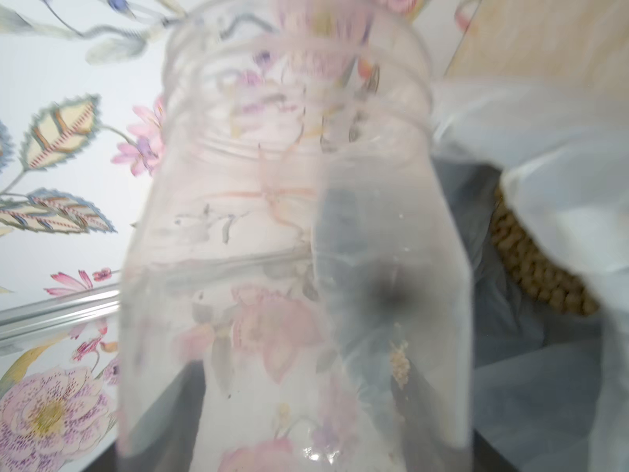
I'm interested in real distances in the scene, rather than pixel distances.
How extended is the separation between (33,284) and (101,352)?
130 mm

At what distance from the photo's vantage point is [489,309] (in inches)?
12.75

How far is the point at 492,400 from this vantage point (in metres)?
0.22

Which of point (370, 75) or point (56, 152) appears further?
point (370, 75)

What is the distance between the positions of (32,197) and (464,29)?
0.56m

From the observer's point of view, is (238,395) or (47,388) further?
(47,388)

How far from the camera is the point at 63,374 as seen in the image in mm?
364

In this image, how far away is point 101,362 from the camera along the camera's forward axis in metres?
0.38

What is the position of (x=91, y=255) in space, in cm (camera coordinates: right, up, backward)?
(-31.3, -2.5, -35.5)

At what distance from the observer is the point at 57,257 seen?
33.3cm

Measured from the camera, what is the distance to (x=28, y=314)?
14.48 inches

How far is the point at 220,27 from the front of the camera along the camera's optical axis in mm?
253

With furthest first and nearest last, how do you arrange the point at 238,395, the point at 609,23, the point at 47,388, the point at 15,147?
the point at 47,388
the point at 609,23
the point at 15,147
the point at 238,395

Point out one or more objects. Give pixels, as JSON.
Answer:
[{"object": "jar", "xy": [274, 245]}]

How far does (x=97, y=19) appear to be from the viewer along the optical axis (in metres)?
0.20

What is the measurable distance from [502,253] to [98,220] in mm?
532

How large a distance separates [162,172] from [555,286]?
0.48 metres

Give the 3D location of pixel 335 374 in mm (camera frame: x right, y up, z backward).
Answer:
(11, -70, -146)
